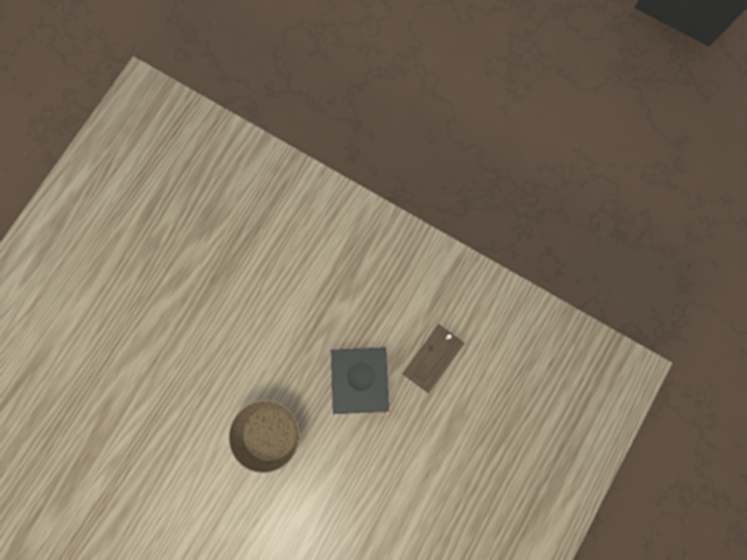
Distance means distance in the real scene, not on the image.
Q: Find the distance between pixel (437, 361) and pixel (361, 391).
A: Approximately 15 cm
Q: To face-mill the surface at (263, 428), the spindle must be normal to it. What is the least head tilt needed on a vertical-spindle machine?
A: Approximately 0 degrees
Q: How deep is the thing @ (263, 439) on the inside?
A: Approximately 6 cm
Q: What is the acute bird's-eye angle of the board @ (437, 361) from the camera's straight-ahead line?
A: Approximately 35 degrees
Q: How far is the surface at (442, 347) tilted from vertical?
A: Approximately 90 degrees
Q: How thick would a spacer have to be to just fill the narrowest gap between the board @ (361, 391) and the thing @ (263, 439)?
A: Approximately 6 cm
